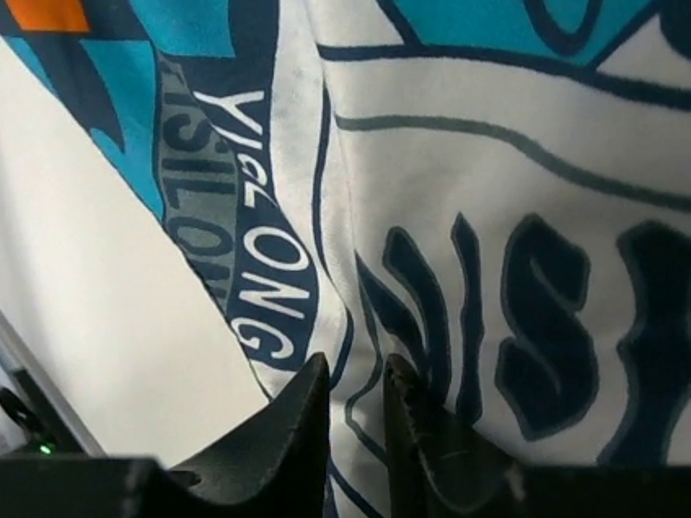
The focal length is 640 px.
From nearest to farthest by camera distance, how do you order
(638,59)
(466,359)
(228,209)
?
(638,59) → (466,359) → (228,209)

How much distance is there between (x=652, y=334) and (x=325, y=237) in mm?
73

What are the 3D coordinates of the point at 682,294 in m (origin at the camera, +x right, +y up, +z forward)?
(0.047, -0.005, 0.090)

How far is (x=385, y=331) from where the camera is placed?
0.136m

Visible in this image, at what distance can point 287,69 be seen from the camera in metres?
0.135

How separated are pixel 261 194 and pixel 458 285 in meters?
0.062

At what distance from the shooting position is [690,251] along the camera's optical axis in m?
0.087

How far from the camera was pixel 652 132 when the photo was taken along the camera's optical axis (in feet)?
0.277

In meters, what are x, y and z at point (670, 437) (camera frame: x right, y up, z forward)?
(0.050, -0.027, 0.098)

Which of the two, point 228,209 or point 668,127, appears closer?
point 668,127

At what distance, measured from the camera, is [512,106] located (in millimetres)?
97

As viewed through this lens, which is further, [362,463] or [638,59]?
[362,463]

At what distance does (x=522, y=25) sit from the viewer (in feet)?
0.304

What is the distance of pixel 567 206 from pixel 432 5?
37 mm

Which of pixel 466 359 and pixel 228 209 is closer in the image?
pixel 466 359

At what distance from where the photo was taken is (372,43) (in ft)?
0.356

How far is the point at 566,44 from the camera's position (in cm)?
8.9

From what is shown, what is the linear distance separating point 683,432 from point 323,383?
0.062m

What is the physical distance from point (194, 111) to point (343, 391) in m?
0.077

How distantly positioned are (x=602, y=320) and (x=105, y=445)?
394mm

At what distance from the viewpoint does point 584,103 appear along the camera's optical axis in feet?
0.293

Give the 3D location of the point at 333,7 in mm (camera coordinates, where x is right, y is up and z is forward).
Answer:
(-2, 42, 110)

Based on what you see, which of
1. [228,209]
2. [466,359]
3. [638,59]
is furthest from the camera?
[228,209]
